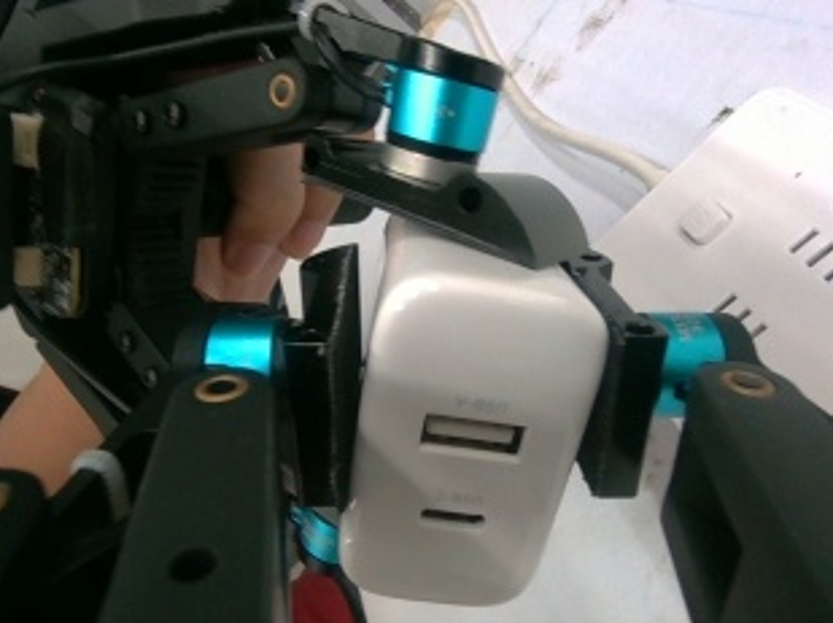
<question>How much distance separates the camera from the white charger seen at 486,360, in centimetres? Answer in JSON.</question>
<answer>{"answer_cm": 8.0}</answer>
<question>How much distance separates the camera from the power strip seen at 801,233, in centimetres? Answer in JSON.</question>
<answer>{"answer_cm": 15.6}</answer>
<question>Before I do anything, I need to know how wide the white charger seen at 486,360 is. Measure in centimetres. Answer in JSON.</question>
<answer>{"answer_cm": 3.2}</answer>
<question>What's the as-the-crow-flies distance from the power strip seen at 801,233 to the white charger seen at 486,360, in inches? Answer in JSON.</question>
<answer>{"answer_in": 4.9}</answer>
